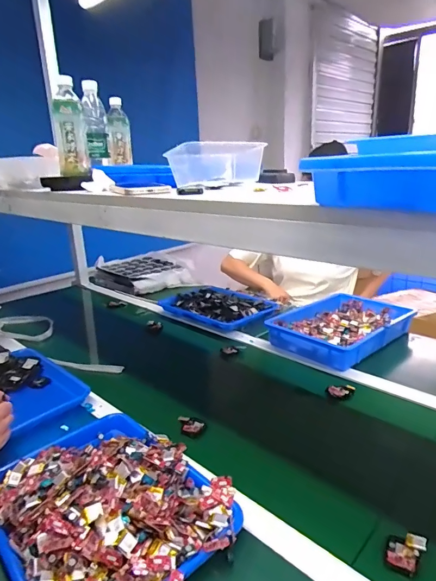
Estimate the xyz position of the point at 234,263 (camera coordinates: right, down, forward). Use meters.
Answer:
(0.060, -0.102, 1.499)

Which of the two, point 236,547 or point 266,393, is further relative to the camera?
point 266,393

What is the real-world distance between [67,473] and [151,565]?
192 millimetres

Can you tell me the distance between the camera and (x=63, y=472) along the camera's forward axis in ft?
1.84

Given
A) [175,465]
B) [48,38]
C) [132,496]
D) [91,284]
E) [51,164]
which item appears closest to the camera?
[132,496]

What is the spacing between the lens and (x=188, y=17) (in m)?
2.11

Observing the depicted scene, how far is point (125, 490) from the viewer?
50.8cm

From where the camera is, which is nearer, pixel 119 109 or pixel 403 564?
pixel 403 564

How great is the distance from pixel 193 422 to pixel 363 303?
661 millimetres

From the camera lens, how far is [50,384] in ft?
2.90

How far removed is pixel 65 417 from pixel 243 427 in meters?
0.47

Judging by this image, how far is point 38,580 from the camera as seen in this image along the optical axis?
17.08 inches

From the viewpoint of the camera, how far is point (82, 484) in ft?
1.68

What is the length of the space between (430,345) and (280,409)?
0.42 m

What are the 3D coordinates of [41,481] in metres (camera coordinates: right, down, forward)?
(-0.244, 0.265, 0.557)

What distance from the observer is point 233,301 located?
1203mm

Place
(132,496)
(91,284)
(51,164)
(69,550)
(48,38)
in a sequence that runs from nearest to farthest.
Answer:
(69,550) → (132,496) → (51,164) → (48,38) → (91,284)

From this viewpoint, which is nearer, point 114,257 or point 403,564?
point 403,564

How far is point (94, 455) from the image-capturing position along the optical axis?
21.13 inches

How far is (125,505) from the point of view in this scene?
19.22 inches

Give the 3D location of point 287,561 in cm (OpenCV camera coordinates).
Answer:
(8.2, 32.3, 47.9)

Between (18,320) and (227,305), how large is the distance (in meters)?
0.63

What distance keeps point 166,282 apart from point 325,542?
106.9 cm
